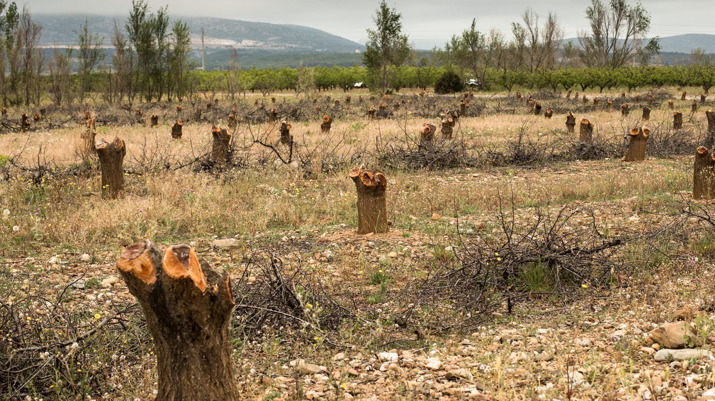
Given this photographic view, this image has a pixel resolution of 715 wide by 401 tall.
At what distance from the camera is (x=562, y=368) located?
335 centimetres

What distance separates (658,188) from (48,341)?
845 cm

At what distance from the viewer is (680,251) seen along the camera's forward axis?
5560mm

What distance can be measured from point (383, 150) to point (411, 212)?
4.10 m

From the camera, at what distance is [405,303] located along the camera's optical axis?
191 inches

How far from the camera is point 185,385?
262 cm

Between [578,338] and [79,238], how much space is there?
5421mm

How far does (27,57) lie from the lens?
35.7m

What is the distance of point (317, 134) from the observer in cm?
1706

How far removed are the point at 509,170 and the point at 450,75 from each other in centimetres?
3134

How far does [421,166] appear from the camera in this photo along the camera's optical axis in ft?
38.0

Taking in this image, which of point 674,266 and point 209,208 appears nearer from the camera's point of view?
point 674,266

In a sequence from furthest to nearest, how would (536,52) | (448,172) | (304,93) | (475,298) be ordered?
(536,52), (304,93), (448,172), (475,298)

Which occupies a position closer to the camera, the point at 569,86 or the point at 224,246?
the point at 224,246

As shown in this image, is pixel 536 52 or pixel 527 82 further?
pixel 536 52

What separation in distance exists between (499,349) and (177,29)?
3618 cm

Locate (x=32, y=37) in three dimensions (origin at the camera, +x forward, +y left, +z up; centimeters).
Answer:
(3697, 1913, 961)

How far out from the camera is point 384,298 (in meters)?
5.00

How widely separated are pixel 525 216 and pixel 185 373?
5700mm

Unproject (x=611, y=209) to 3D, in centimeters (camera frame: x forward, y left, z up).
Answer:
(777, -319, -11)

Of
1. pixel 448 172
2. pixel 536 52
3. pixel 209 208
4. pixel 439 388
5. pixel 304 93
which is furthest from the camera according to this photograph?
pixel 536 52

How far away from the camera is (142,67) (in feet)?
121

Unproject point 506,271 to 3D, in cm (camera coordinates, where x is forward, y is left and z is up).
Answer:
(496, -119, -57)
